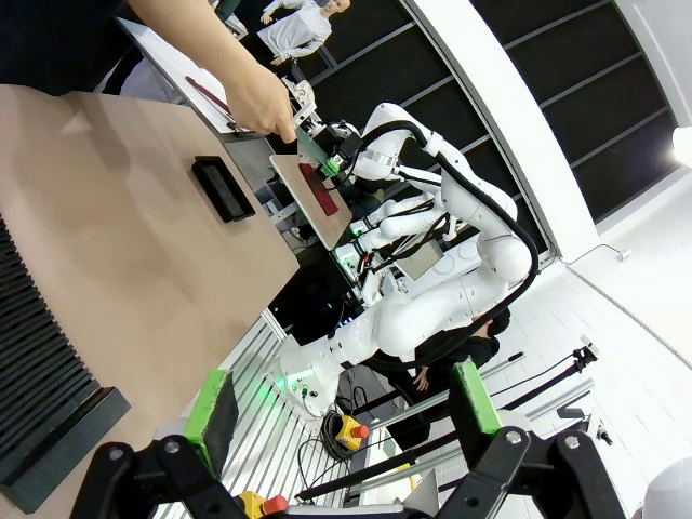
- Please report the distance between the lens and the spot at (338, 223). (in meters) Roughly is fine. Return JSON.
- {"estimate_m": 2.5}
- How do the spot at (444, 17) and the spot at (172, 257) compare, which is closer to the camera? Return JSON.
- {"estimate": "spot at (172, 257)"}
- What's the depth of the spot at (354, 383) in this frame (meters)? Roughly is fine. Return JSON.
- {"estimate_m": 3.0}
